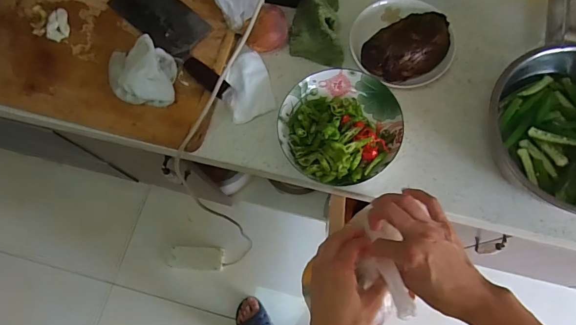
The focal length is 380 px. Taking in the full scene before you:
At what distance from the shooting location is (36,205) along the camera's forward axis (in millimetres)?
1579

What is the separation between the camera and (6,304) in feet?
5.05

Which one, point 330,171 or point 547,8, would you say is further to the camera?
point 547,8

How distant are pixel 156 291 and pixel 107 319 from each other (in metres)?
0.19

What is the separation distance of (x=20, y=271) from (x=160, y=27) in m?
1.40

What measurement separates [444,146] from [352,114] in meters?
0.16

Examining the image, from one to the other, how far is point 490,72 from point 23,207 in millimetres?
1694

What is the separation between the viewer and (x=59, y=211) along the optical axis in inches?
63.75

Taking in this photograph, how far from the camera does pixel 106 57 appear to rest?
674 mm

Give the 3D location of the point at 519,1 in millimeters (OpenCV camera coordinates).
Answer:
(422, -292, 682)

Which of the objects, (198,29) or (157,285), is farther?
(157,285)

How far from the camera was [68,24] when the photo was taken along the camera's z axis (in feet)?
2.27

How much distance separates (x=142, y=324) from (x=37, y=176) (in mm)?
743

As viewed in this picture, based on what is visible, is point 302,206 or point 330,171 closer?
point 330,171

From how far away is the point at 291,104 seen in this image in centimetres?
63.7

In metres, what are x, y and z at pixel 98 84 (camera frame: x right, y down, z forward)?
(-0.319, -0.131, 0.660)

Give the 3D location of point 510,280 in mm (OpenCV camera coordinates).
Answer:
(779, 411, 1310)

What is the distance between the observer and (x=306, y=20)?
0.69m

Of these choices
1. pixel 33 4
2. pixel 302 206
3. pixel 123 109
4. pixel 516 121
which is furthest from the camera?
pixel 302 206

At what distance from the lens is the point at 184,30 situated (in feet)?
2.22

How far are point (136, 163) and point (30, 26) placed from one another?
658 mm

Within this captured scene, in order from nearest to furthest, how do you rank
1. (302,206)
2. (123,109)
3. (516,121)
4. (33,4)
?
(516,121) → (123,109) → (33,4) → (302,206)

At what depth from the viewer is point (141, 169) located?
130.7 centimetres
